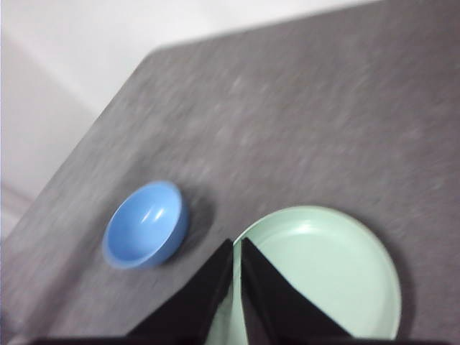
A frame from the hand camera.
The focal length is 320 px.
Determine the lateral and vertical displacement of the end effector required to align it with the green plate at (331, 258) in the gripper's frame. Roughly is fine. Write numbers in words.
Eleven centimetres right; fifteen centimetres down
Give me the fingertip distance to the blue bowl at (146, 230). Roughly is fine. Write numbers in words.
Forty-three centimetres
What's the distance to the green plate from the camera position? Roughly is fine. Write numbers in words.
Thirty-six centimetres
